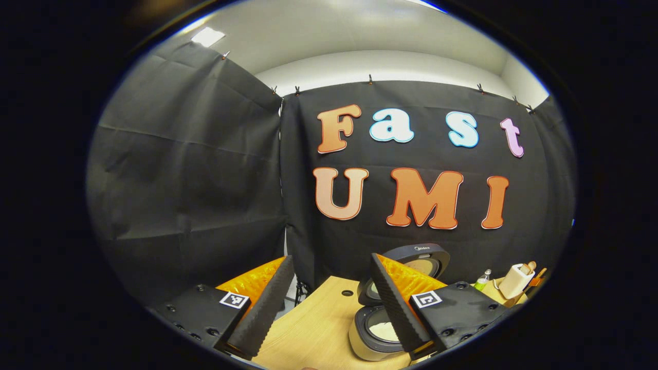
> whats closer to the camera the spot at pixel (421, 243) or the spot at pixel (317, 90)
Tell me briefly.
The spot at pixel (421, 243).
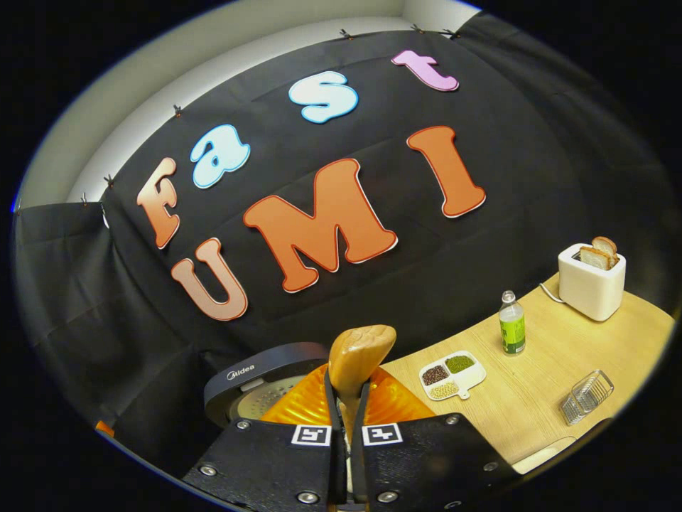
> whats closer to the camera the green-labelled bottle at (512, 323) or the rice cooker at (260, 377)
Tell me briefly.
The rice cooker.
